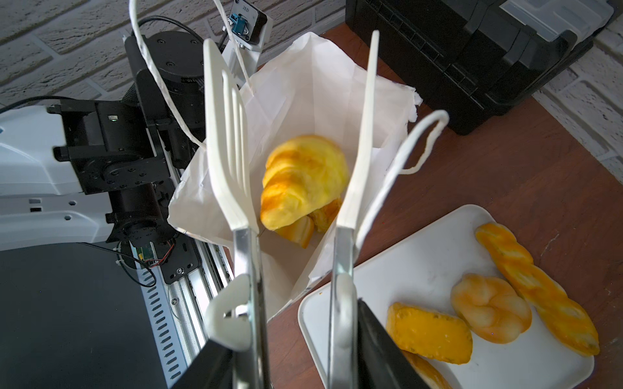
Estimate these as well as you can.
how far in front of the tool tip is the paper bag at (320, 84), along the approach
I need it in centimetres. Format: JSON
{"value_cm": 19.4}
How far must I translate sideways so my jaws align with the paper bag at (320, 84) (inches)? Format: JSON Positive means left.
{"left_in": -0.7}
